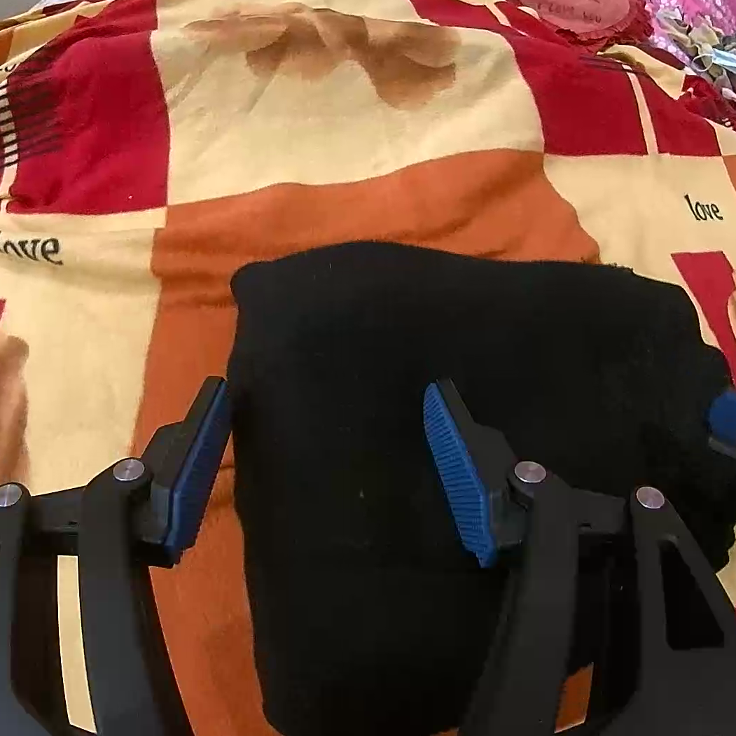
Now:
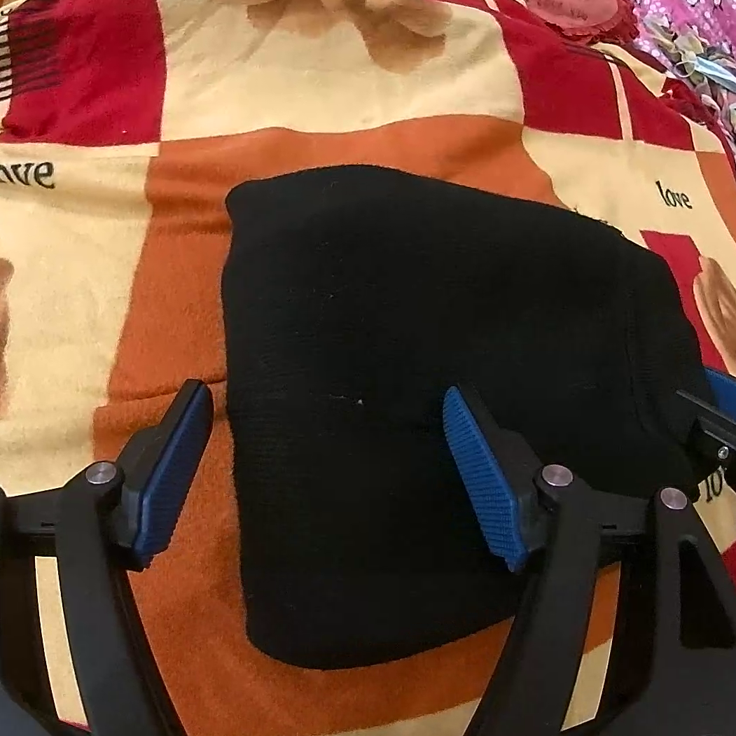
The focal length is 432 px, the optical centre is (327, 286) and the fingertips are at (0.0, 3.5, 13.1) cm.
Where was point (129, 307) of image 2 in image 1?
[143, 390]
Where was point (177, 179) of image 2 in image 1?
[183, 252]
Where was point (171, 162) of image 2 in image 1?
[176, 233]
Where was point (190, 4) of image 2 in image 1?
[187, 56]
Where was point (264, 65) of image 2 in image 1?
[267, 115]
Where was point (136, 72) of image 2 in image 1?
[138, 132]
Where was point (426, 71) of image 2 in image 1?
[437, 105]
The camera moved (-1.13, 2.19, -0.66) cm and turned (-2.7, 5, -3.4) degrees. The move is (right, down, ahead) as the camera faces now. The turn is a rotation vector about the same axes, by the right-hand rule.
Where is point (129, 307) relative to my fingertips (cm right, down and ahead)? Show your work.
Match in image 1: (143, 390)
Lens distortion: too large to triangulate
Estimated depth ≈ 16.6 cm
Right of the camera ≈ -8.2 cm
Down from the camera ≈ 0.9 cm
Offset = (right, down, depth) - fingertips = (-8.2, 0.9, 16.6) - (0.0, 3.5, 13.1) = (-8.2, -2.6, 3.5) cm
Would the fingertips close on that exact spot? no
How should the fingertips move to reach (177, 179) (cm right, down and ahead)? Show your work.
Match in image 1: (183, 252)
Lens distortion: too large to triangulate
Estimated depth ≈ 19.4 cm
Right of the camera ≈ -7.2 cm
Down from the camera ≈ -5.1 cm
Offset = (right, down, depth) - fingertips = (-7.2, -5.1, 19.4) - (0.0, 3.5, 13.1) = (-7.2, -8.6, 6.3) cm
Would the fingertips close on that exact spot? no
